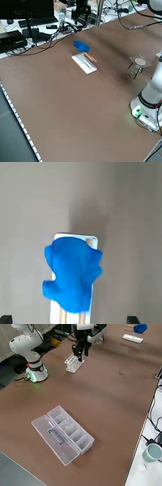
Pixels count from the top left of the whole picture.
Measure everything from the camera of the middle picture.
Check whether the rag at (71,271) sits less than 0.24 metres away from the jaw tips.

Yep

